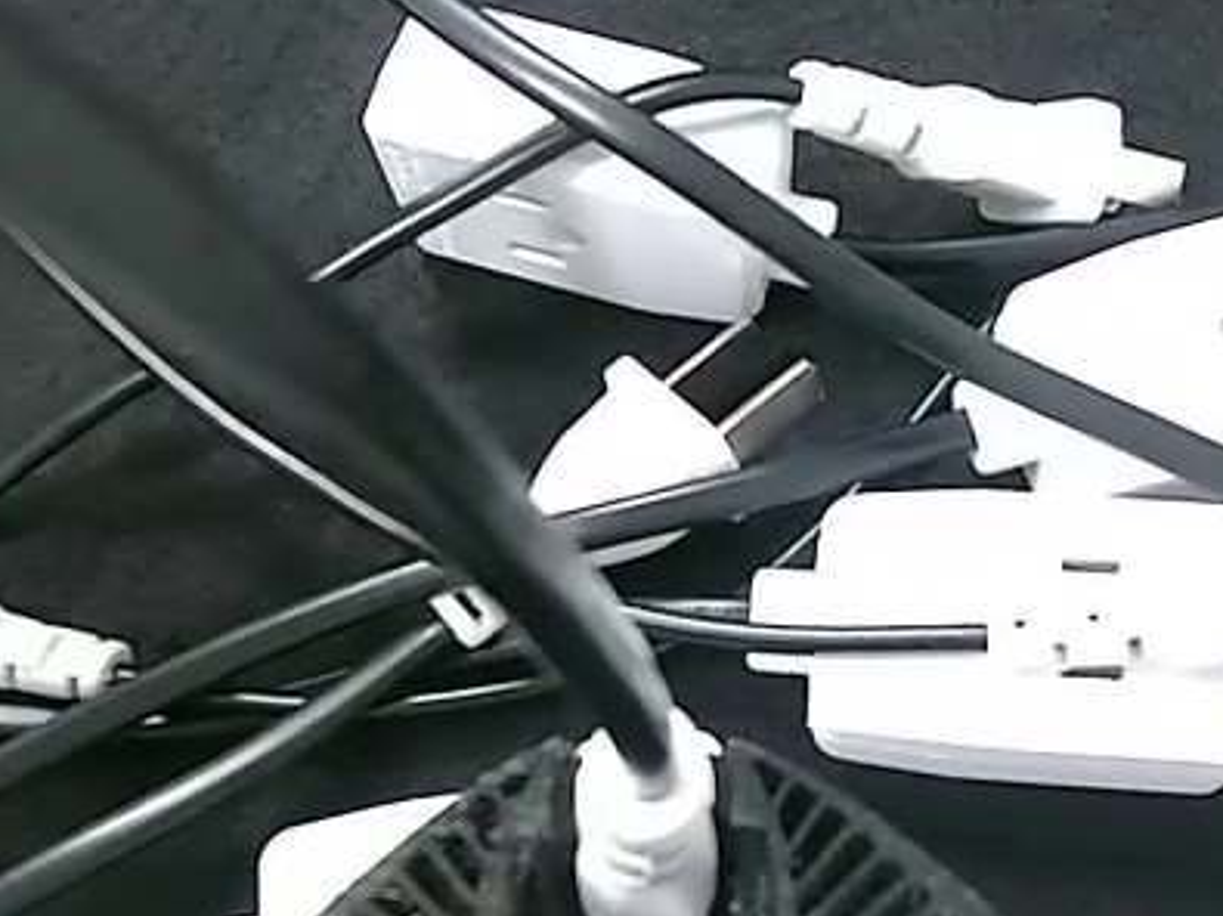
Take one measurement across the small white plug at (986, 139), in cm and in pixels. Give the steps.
True size ≈ 1.3 cm
Endpoints: (978, 203), (992, 93)
Size in the image = sqrt((992 - 978)^2 + (203 - 93)^2) = 111 px
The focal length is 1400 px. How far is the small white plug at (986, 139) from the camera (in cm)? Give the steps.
Depth = focal length * true size / size in the image = 1400 * 1.3 / 111 = 16.4 cm
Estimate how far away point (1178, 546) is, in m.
0.153
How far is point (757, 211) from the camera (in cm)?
15.1
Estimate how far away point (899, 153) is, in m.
0.168
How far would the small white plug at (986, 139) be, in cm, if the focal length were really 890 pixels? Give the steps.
Depth = focal length * true size / size in the image = 890 * 1.3 / 111 = 10.4 cm
